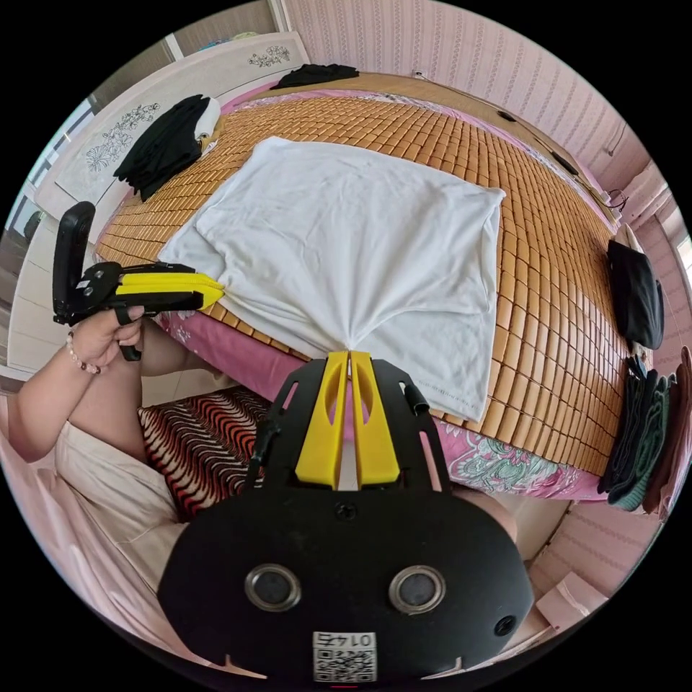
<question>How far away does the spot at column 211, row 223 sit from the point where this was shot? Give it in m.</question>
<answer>Approximately 0.250 m.</answer>
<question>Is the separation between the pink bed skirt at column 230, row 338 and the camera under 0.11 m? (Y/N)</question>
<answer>N</answer>
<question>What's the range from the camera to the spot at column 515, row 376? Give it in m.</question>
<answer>The camera is 0.202 m from the spot at column 515, row 376.</answer>
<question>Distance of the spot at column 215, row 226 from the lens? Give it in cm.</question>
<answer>It's about 24.7 cm away.</answer>
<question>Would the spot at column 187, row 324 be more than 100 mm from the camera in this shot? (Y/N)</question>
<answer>Y</answer>
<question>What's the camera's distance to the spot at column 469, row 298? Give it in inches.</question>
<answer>I'd say 8.1 in.</answer>
